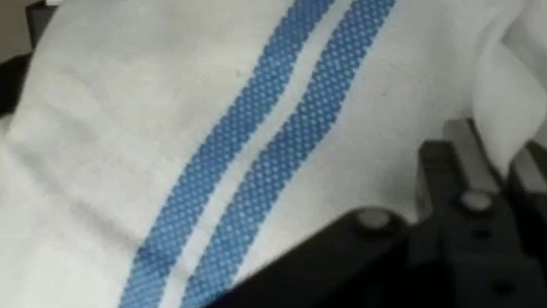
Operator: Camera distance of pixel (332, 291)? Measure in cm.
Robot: 10.5
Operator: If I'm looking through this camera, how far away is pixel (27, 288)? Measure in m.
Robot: 0.193
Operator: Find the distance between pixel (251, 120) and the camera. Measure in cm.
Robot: 17.1
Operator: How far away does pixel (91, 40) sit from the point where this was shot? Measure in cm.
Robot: 19.7
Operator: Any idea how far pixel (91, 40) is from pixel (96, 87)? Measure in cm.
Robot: 1.5
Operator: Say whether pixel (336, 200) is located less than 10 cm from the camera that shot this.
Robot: Nope
